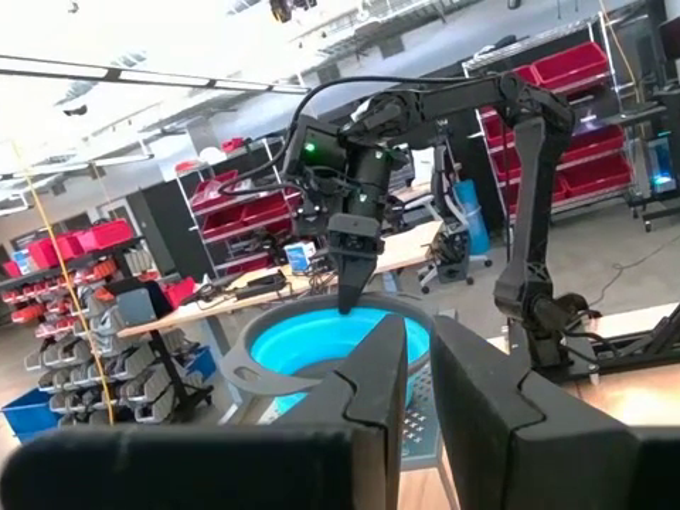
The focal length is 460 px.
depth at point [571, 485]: 43 millimetres
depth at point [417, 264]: 2068 millimetres
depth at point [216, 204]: 5027 millimetres
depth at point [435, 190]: 3470 millimetres
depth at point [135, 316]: 2620 millimetres
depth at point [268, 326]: 521 millimetres
